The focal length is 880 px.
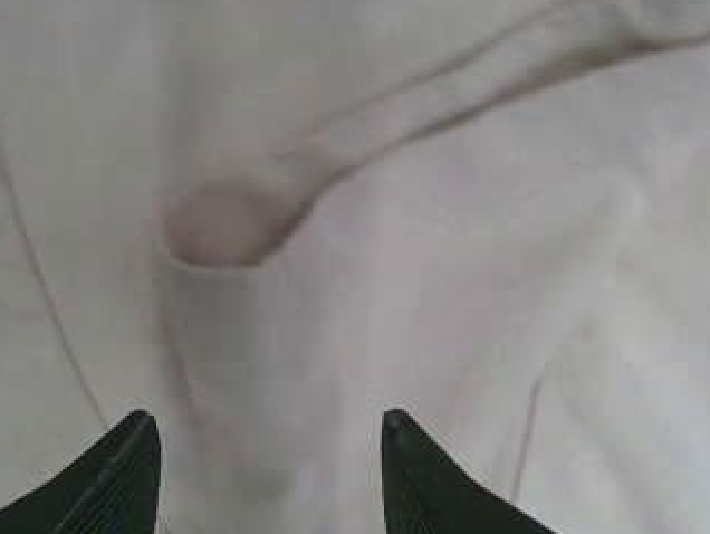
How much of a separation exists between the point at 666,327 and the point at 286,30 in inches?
4.39

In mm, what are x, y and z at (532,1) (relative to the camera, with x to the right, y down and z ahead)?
(34, -51, 173)

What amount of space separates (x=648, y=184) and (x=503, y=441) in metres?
0.067

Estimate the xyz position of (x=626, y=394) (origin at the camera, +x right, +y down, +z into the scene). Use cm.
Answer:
(6.5, 3.1, 21.3)

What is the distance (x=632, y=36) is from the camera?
7.09 inches

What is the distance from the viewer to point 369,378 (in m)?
0.197

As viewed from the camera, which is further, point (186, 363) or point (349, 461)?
point (349, 461)

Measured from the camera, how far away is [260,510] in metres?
0.186

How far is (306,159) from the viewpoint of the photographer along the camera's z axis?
0.585 ft

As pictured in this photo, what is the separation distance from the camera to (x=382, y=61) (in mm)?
174

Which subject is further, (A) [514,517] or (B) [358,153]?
(B) [358,153]

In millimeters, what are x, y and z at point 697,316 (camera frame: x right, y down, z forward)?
(80, 12, 209)

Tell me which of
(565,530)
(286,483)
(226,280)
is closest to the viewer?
(226,280)

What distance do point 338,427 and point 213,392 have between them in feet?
0.105

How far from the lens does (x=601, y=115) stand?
185mm

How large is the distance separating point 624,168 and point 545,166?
18 mm

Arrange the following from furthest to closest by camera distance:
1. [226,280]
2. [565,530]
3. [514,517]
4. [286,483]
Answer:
[565,530]
[286,483]
[226,280]
[514,517]

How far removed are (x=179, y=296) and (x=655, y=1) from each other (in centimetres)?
10.9

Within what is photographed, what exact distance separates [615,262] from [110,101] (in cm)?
11.5

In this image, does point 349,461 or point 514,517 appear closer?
point 514,517

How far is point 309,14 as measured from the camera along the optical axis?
169 millimetres

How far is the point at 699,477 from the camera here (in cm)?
22.4

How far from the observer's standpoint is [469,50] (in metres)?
0.175
